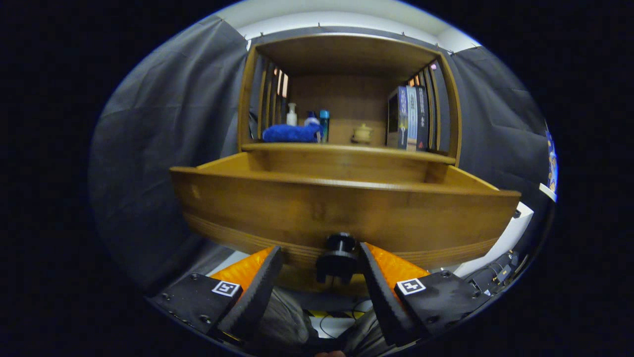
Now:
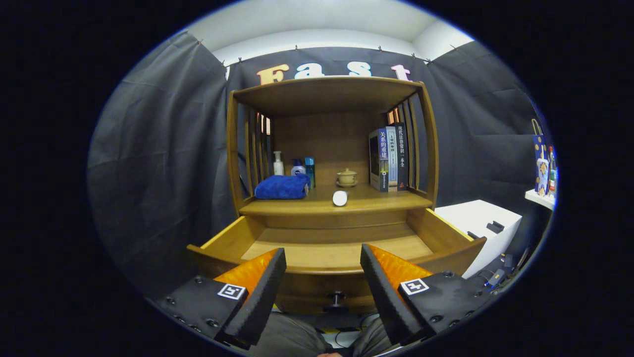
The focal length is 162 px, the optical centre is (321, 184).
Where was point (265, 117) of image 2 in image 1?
[284, 73]
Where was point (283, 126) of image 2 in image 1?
[300, 84]
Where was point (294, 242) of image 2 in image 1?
[297, 174]
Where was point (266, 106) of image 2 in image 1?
[286, 60]
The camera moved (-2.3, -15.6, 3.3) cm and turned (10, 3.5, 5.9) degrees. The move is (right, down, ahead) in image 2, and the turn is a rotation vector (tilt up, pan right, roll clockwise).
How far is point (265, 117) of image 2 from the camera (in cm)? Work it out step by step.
In image 1: (284, 73)
Lens distortion: too large to triangulate
Estimated depth ≈ 63.1 cm
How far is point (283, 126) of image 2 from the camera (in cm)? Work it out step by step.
In image 1: (300, 84)
Lens distortion: too large to triangulate
Estimated depth ≈ 70.5 cm
